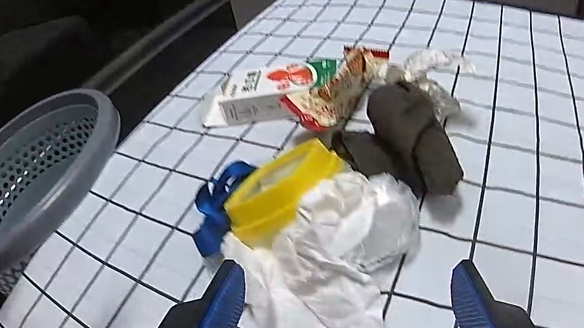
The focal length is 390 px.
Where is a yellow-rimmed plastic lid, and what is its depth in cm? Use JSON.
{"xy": [262, 205], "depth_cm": 20.0}
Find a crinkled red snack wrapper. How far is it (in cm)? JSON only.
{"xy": [322, 108], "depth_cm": 28.1}
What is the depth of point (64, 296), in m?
0.216
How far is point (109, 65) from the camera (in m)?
0.596
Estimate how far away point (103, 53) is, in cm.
57.5
